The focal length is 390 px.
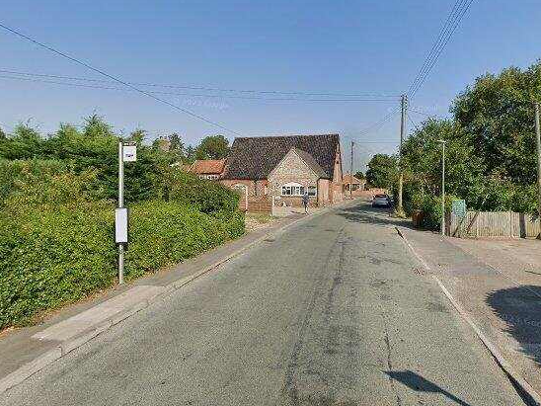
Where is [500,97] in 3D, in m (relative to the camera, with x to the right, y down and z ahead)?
(15.32, -7.04, 24.36)

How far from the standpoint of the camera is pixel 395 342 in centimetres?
652

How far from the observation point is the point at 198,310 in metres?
8.60

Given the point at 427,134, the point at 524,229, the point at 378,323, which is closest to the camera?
the point at 378,323

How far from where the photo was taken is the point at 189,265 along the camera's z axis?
13.1m

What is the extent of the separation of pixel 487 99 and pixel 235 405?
2747cm

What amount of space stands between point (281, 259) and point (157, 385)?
926cm

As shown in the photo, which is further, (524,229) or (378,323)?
(524,229)

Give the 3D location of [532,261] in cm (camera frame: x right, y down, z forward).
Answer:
(990, 222, 1393)

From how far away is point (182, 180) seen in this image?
676 inches

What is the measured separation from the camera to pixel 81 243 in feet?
28.6

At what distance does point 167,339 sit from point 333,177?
164 ft

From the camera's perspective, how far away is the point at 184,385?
208 inches

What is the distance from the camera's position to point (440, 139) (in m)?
23.9

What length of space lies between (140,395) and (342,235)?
17.1 m

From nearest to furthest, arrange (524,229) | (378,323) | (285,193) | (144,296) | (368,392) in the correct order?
1. (368,392)
2. (378,323)
3. (144,296)
4. (524,229)
5. (285,193)

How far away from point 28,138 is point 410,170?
83.5 ft

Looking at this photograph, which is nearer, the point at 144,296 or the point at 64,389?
the point at 64,389

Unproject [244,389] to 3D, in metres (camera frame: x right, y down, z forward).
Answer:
(-0.31, 2.34, 5.11)

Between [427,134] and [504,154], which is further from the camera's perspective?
[427,134]

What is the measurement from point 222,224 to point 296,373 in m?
12.8

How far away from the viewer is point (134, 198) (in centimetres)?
1551

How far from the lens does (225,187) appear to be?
1970 cm
